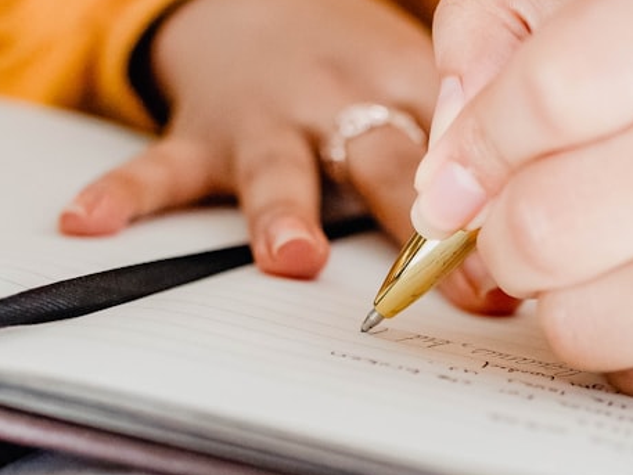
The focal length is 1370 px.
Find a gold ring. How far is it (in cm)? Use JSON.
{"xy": [360, 126], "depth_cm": 26.9}
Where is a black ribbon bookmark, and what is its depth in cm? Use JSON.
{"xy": [74, 303], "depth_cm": 19.6}
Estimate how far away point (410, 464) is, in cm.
14.6
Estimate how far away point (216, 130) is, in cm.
29.0
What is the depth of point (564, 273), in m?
0.17
